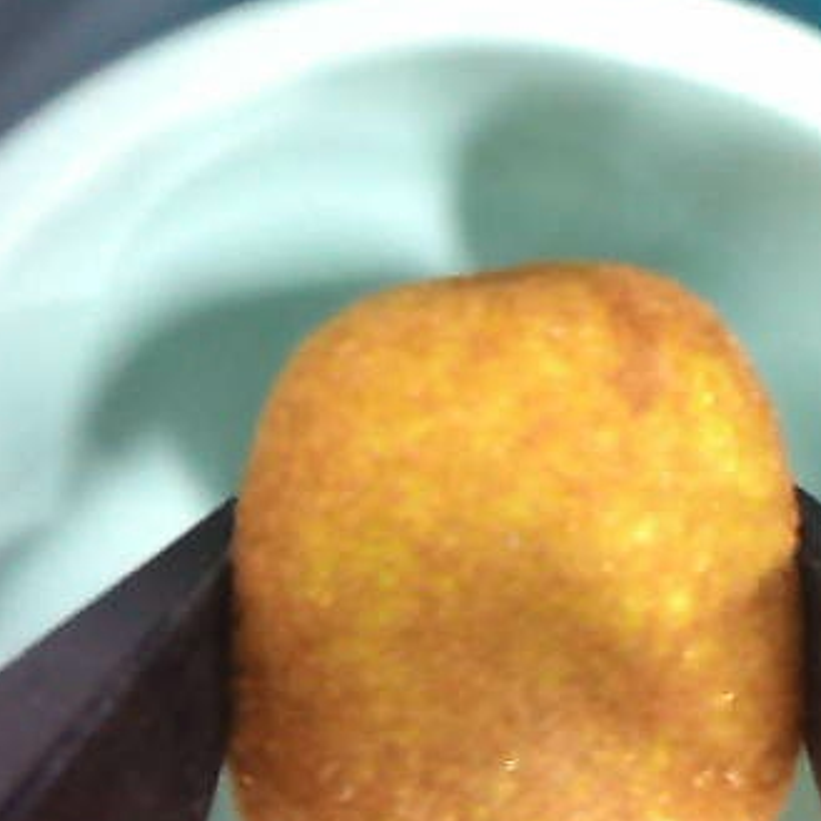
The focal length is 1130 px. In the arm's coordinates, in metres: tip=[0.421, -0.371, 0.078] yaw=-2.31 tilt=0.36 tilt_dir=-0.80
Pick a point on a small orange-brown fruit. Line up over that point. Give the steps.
Small orange-brown fruit: at (522, 565)
Going straight down, the gripper lands at: (527, 525)
Gap right in the image ≈ -0.001 m
Gap up in the image ≈ 0.003 m
Image right, in the arm's axes = (cos(yaw), sin(yaw)) = (cos(-2.31), sin(-2.31)) = (-0.674, -0.739)
Image up, in the arm's axes = (-sin(yaw), cos(yaw)) = (0.739, -0.674)
Move = gap right * image right + gap up * image up = -0.001 * (-0.674, -0.739) + 0.003 * (0.739, -0.674) = (0.003, -0.001) m
Target = tip + move = (0.421, -0.371) + (0.003, -0.001) = (0.424, -0.372) m
Length of the move = sqrt(0.003^2 + (-0.001)^2) = 0.003 m
Lined up before the move (within 0.02 m)? 0.003 < 0.02, so yes
